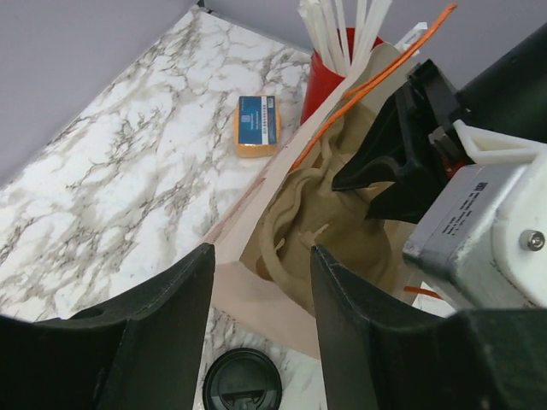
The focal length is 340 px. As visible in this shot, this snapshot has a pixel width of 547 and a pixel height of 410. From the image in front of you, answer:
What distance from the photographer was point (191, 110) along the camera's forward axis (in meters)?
0.588

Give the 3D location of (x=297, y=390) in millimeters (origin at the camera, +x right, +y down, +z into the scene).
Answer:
(26, 223, 408)

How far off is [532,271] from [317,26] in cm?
40.6

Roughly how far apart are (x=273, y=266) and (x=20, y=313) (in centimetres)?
41.7

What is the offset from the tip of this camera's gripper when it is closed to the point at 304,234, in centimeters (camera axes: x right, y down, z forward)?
(2.8, 0.0, 10.5)

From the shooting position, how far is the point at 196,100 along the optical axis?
598 mm

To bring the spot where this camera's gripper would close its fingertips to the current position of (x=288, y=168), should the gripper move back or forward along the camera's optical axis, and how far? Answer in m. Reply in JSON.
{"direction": "forward", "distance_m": 0.081}

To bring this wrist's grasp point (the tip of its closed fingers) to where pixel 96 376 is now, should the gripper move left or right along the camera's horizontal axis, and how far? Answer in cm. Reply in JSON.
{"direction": "left", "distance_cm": 2.4}

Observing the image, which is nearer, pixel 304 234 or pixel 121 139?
pixel 304 234

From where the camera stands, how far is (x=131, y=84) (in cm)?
60.5

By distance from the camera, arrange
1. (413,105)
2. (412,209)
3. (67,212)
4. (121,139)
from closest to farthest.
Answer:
(413,105)
(412,209)
(67,212)
(121,139)

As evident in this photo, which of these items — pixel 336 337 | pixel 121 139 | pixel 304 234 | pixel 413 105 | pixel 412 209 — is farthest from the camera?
pixel 121 139

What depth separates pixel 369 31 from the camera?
46.4cm

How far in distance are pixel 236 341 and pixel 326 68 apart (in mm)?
374

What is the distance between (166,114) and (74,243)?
0.257 metres

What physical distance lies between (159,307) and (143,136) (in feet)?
1.761

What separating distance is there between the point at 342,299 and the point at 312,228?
0.172m

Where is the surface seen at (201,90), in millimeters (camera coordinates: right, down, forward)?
(-136, -218, 610)

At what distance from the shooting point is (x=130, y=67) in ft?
2.051

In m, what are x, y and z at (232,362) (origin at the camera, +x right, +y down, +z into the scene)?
(-0.054, 0.188, 0.408)

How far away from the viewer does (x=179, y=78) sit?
61.9 cm

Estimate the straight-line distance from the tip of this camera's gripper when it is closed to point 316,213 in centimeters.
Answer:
11.2

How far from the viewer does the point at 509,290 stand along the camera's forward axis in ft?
0.291

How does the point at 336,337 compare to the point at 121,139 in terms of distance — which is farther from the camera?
the point at 121,139

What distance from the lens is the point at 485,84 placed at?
151 mm

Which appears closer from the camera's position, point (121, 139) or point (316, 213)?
point (316, 213)

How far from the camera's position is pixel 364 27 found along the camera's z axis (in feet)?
1.525
